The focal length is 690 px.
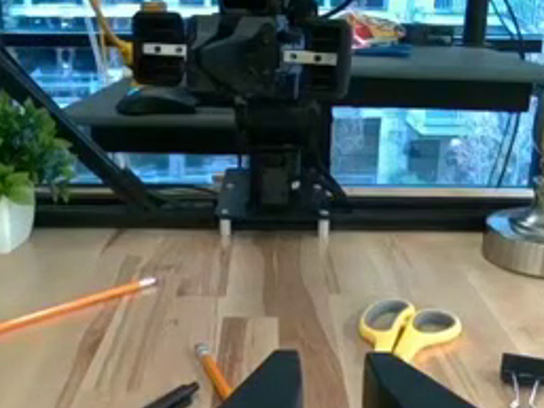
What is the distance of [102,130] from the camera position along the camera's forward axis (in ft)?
3.510

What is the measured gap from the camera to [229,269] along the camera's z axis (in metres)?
0.647

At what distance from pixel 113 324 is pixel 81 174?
12.30 inches

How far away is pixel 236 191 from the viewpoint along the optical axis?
801 mm

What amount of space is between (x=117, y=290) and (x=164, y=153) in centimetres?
51.7

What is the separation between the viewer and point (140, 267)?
649 mm

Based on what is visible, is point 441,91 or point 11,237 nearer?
point 11,237

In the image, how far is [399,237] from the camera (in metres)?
0.739

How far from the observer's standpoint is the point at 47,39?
3657 mm

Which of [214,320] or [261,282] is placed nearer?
[214,320]

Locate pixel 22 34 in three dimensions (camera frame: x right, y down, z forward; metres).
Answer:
(-1.278, -0.859, 3.617)

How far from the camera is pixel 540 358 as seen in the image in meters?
0.468

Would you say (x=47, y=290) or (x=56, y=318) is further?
(x=47, y=290)

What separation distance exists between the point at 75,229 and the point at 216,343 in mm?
309

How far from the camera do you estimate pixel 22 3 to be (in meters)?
3.612

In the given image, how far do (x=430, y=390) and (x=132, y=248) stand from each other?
633mm

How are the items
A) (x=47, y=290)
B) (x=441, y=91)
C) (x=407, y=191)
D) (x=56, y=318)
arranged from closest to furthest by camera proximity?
(x=56, y=318)
(x=47, y=290)
(x=407, y=191)
(x=441, y=91)

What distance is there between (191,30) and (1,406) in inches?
13.33

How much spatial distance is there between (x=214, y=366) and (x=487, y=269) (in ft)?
1.024

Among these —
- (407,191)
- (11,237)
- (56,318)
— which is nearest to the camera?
(56,318)

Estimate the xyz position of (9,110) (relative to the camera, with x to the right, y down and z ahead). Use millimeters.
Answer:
(-256, -90, 684)

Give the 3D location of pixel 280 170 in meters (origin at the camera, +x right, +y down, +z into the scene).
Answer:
(0.009, -0.035, 0.758)

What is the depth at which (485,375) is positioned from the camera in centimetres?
46.9
